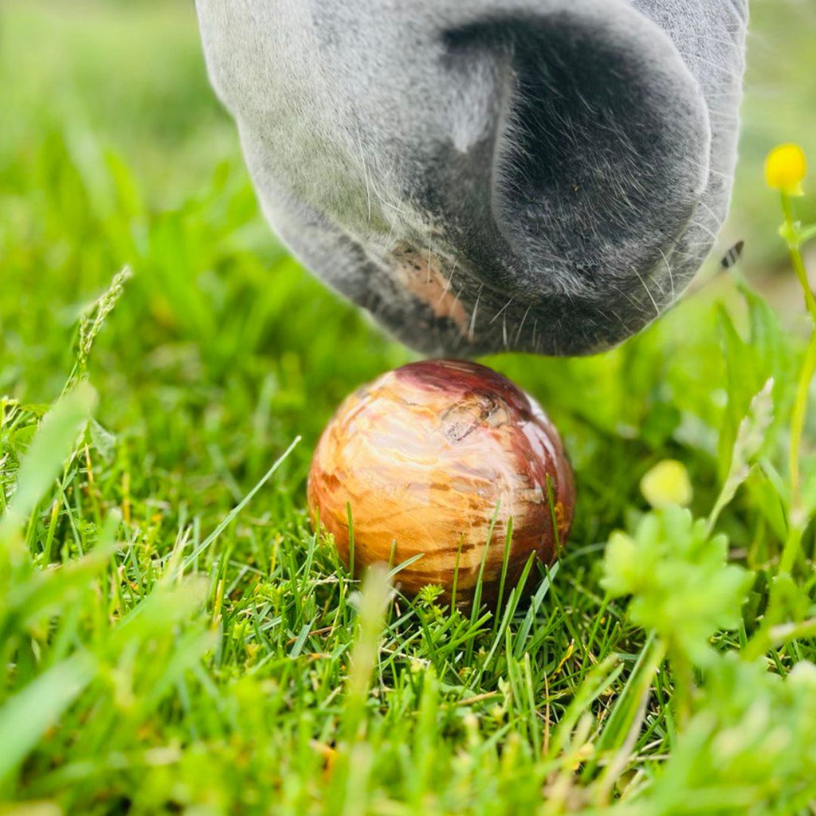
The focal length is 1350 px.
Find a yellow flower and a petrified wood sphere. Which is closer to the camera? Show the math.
Yellow flower: at (667, 484), depth ≈ 29.8 cm
Petrified wood sphere: at (442, 477), depth ≈ 36.4 cm
Depths: 29.8 < 36.4
Closer to the camera: yellow flower
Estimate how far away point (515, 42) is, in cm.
31.1
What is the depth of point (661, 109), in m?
0.320
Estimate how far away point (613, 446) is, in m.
0.496
